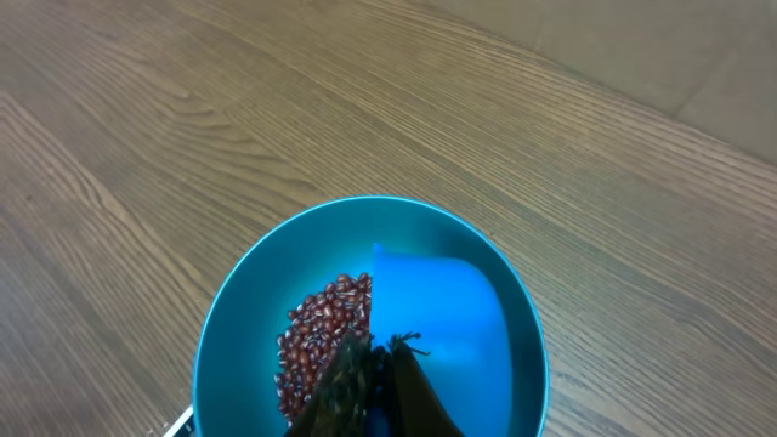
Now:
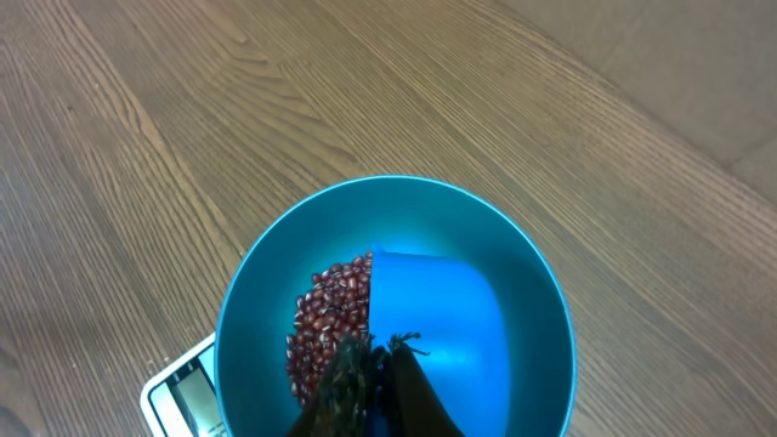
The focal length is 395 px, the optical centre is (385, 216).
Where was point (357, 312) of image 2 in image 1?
[339, 338]
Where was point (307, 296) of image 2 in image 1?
[287, 334]
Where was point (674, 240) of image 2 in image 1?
[637, 197]
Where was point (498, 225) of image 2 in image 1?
[450, 225]
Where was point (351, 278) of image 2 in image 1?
[326, 306]
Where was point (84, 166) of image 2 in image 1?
[53, 253]
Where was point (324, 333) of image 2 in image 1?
[312, 370]
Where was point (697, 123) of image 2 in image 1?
[635, 80]
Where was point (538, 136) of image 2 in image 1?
[487, 125]
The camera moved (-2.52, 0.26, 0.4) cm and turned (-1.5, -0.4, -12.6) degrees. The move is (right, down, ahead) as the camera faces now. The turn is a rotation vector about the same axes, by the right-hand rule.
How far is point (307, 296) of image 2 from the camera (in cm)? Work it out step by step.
Match in image 1: (287, 334)
Lens distortion: small
Without the rotation = (287, 334) rotated by (1.5, 0.4, 12.6) degrees = (269, 299)
Disparity in x = 269 - 307 = -38 px
Pixels from centre = 269 - 385 = -116 px
Depth = (focal length × move right - pixels from centre × move ahead) / disparity = (395 × (-2.52) - (-116) × 0.4) / (-38) = (-995.4 - (-46.4)) / (-38) = -949 / (-38) = 25.0 cm
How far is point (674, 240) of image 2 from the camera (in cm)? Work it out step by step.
Match in image 1: (637, 197)
Lens distortion: small
Without the rotation = (637, 197) rotated by (1.5, 0.4, 12.6) degrees = (640, 243)
Disparity in x = 640 - 674 = -34 px
Pixels from centre = 640 - 385 = 255 px
Depth = (focal length × move right - pixels from centre × move ahead) / disparity = (395 × (-2.52) - 255 × 0.4) / (-34) = (-995.4 - 102) / (-34) = -1097.4 / (-34) = 32.3 cm
